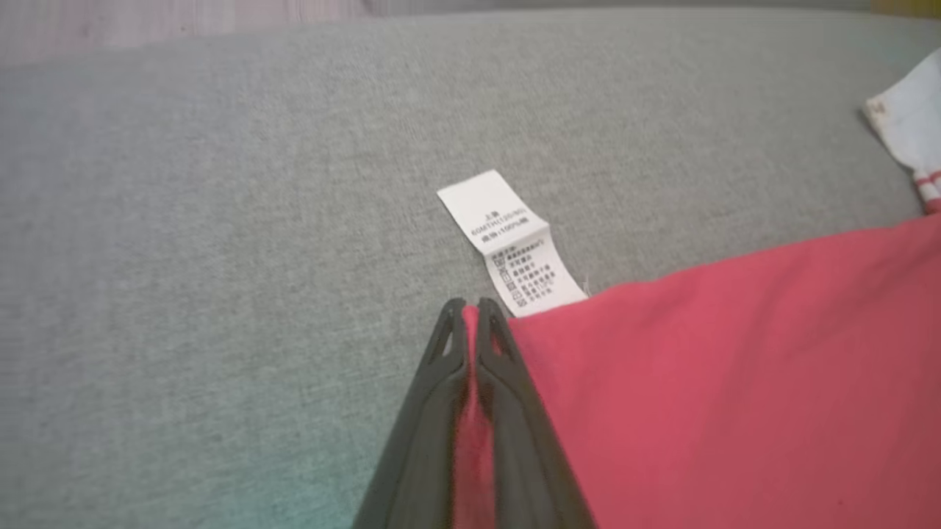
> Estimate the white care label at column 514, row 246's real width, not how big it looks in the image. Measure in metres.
0.028 m
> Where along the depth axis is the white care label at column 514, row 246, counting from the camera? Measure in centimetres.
13.0 cm
